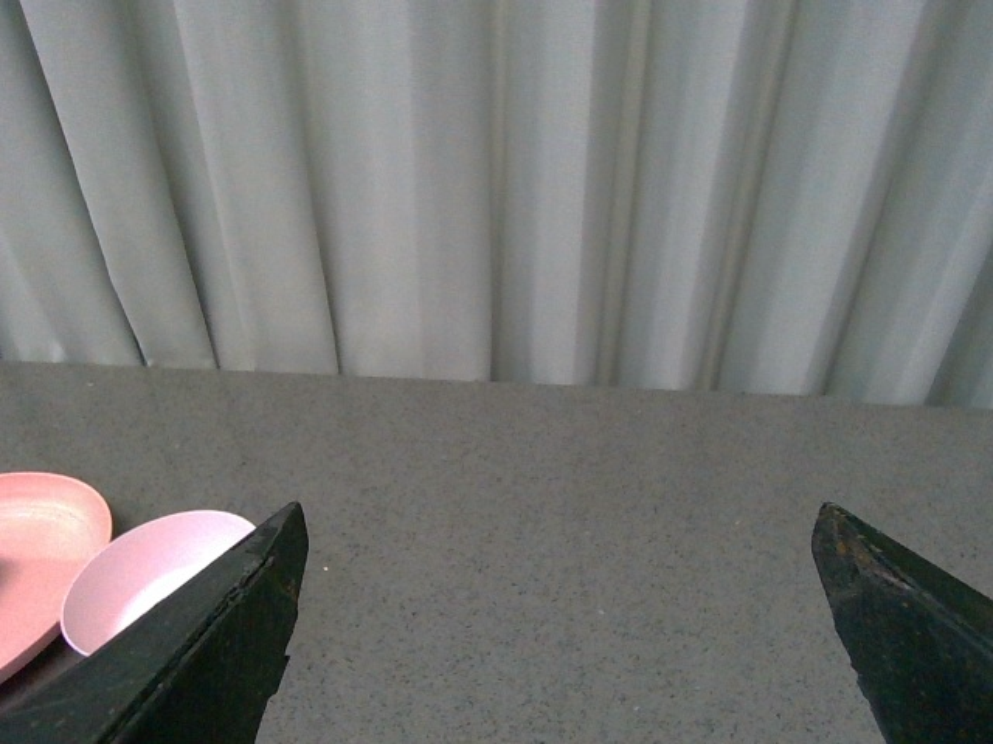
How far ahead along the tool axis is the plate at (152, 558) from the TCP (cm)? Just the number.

23.5

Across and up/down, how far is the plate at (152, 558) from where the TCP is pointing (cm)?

left 25.2; down 25.7

